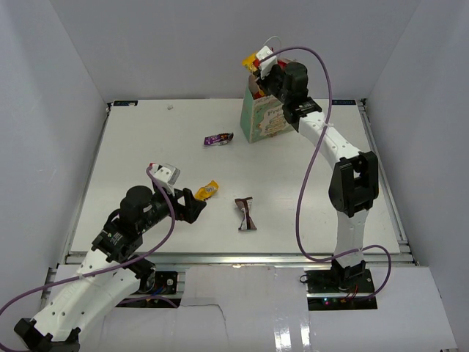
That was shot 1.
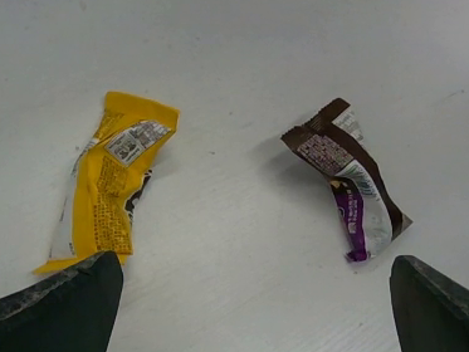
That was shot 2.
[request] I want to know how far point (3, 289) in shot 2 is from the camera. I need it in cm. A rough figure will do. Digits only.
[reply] 31
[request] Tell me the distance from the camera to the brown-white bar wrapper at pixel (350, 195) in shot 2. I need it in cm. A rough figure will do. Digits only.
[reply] 37
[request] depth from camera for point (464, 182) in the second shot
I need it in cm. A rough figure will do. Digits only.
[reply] 41
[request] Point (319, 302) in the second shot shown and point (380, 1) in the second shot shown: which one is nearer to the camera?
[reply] point (319, 302) in the second shot shown
